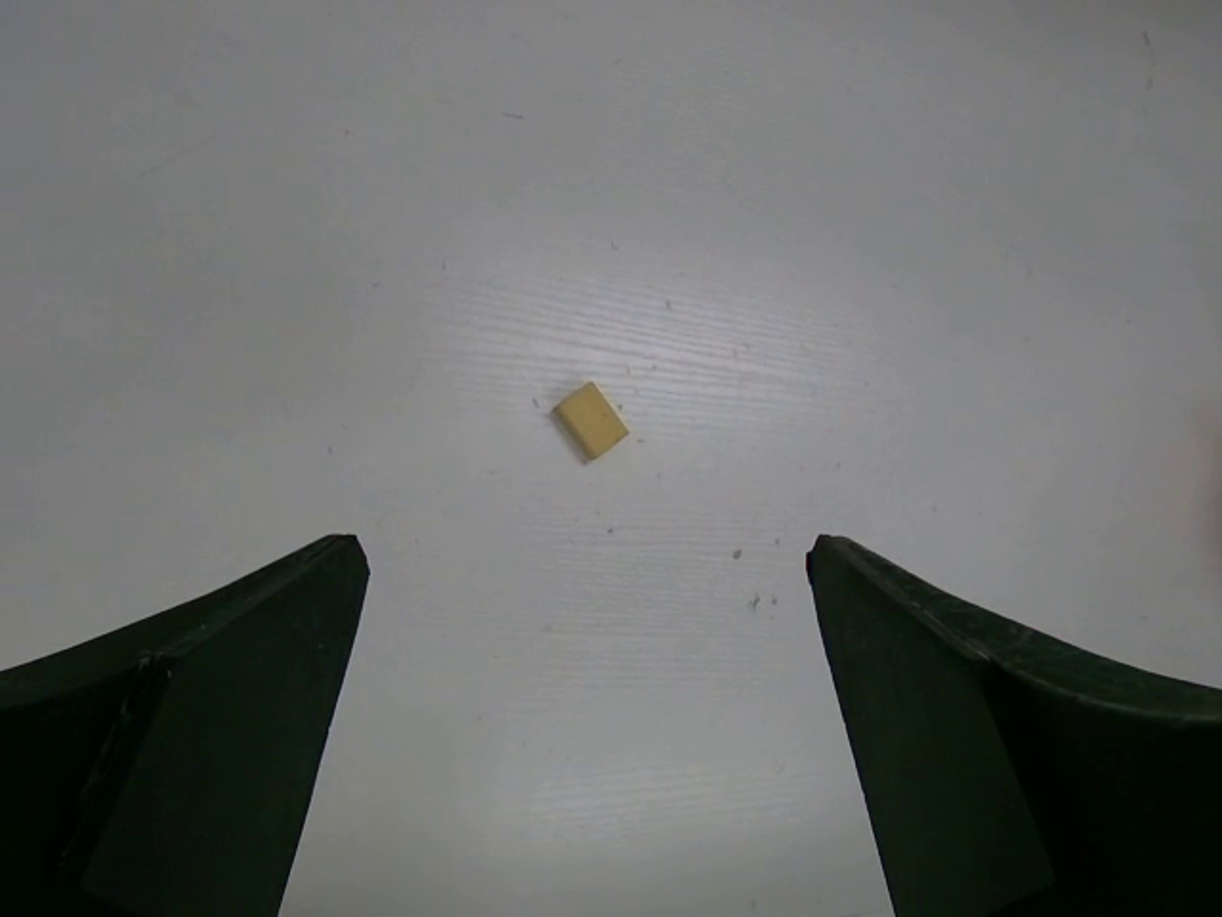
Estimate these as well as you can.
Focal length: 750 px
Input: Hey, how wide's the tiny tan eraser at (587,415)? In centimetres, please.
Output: 2.3
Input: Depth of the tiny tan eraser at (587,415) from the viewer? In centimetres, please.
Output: 36.3
